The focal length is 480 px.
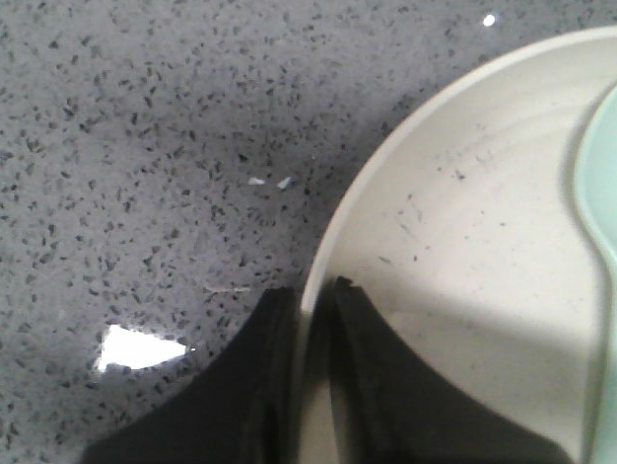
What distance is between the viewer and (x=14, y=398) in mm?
132

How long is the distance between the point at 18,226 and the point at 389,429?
118 millimetres

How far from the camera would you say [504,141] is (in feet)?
0.460

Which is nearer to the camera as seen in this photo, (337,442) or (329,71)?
(337,442)

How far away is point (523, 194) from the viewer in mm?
142

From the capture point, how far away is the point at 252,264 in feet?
0.451

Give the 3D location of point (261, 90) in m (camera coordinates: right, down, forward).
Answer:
(-0.014, -0.042, 0.141)

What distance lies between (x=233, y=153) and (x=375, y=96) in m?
0.045

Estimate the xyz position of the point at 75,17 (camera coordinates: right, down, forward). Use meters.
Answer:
(-0.068, -0.063, 0.141)

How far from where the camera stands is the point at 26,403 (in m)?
0.132

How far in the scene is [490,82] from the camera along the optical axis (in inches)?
5.25

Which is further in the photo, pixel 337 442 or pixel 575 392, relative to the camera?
pixel 575 392

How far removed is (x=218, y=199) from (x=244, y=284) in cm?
2.5

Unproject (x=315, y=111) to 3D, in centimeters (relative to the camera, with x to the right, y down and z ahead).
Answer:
(0.2, -3.6, 14.1)

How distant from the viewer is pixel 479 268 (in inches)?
5.59

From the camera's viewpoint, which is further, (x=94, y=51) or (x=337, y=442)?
(x=94, y=51)

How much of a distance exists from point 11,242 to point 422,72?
0.417 feet

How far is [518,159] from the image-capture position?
0.141 meters

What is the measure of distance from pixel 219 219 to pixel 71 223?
0.134 feet

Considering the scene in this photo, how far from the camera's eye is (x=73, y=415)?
0.133 m

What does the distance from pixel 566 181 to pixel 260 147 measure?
91 mm
